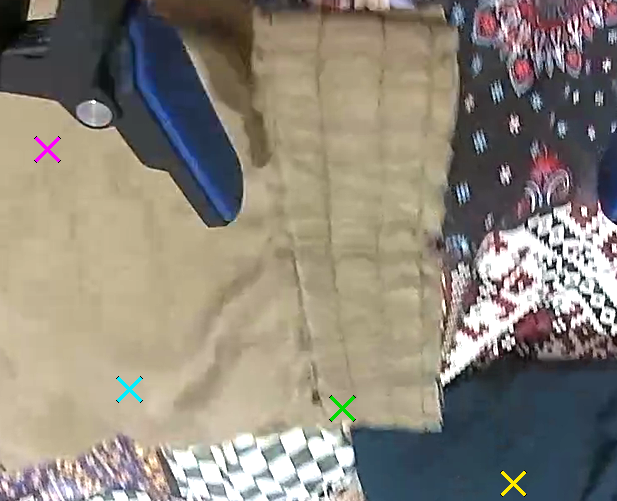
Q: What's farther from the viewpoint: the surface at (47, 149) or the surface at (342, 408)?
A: surface at (342, 408)
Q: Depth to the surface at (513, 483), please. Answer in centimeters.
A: 32.3
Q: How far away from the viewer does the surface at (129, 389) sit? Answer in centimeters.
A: 24.1
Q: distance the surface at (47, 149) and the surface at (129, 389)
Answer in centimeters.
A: 13.0
